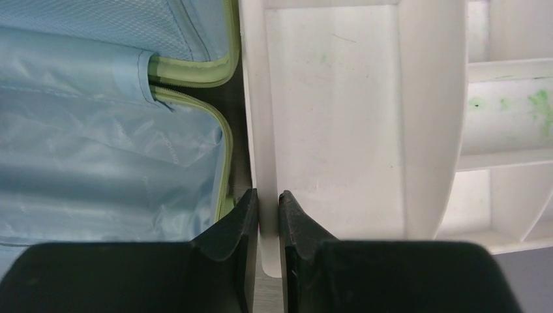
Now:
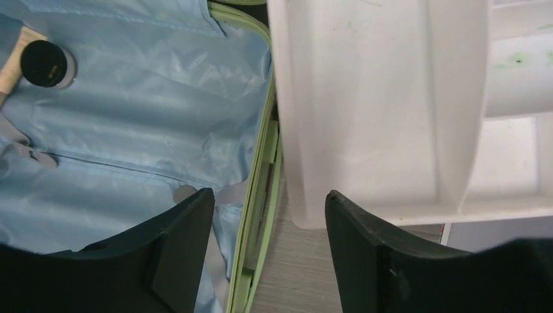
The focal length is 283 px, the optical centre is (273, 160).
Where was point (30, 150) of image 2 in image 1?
out of view
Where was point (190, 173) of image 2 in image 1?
hidden
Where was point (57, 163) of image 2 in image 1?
out of view
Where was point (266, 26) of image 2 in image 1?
[215, 106]
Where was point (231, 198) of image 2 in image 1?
hidden
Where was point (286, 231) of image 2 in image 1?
hidden
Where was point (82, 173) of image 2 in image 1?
[5, 259]
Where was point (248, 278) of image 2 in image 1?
out of view
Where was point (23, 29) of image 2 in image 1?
out of view
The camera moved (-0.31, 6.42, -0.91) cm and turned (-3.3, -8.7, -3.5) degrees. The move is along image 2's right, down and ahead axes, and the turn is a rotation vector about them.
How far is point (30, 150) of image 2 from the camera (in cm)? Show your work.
Same point in image 1: out of view, so can't triangulate
Depth by eye ≈ 40.3 cm
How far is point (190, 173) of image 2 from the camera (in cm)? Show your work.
Same point in image 1: hidden, so can't triangulate
Depth by eye ≈ 39.7 cm
